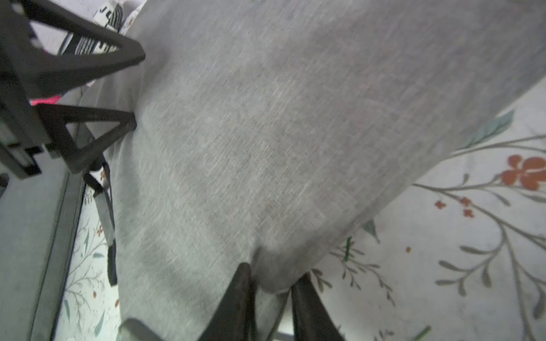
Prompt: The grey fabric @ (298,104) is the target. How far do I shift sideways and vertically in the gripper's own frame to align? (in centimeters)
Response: right: 1.4 centimeters and up: 7.0 centimeters

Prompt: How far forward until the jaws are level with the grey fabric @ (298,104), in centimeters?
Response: ~4.4 centimeters

